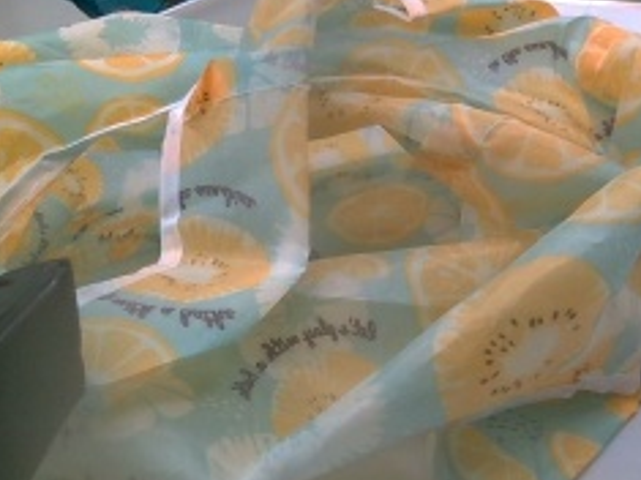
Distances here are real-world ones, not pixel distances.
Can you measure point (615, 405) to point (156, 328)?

15 centimetres

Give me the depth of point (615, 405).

19 centimetres

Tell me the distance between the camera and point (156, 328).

11 centimetres

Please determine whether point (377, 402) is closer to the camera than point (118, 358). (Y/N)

N

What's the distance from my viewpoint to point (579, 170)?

17 centimetres

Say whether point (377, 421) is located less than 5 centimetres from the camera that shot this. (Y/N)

N

